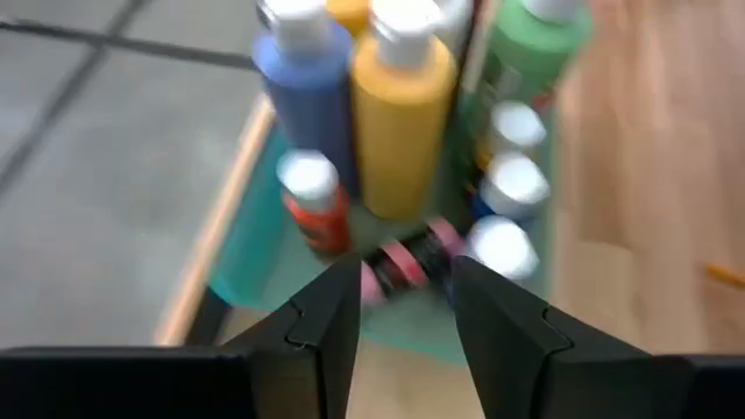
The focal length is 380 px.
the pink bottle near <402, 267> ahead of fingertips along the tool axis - 118 mm
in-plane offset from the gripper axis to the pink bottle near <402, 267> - 7 mm to the right, 59 mm down
